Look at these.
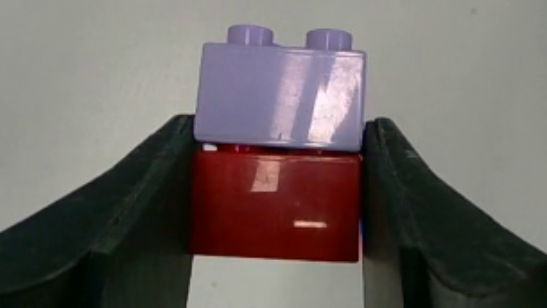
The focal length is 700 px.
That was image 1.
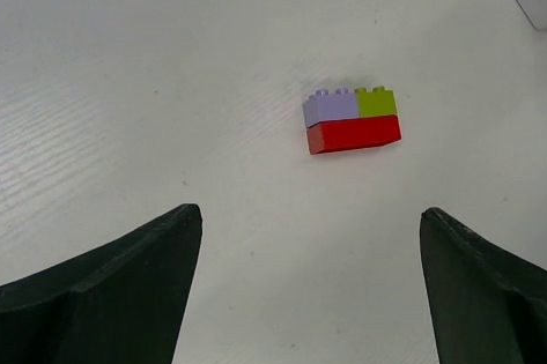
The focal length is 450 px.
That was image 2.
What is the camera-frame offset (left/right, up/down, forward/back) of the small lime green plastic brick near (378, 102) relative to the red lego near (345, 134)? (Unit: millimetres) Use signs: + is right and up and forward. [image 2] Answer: 25, 25, 12
